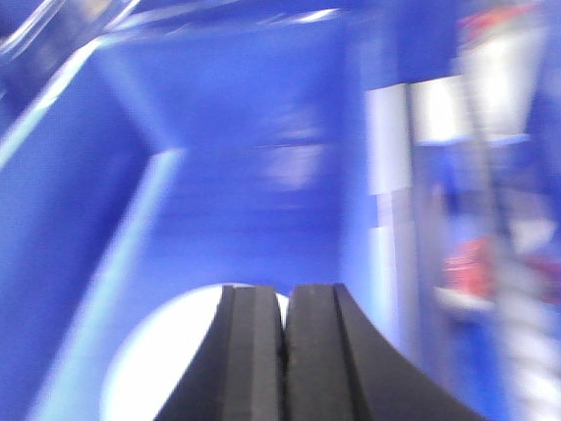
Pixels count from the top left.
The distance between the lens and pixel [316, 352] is 89 mm.
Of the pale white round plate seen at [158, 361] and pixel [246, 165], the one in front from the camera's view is the pale white round plate seen at [158, 361].
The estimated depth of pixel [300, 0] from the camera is 613 mm.
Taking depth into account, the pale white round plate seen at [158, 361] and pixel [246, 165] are 287 mm apart.
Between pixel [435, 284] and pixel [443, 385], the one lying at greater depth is pixel [435, 284].
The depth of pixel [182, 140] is 649 mm.
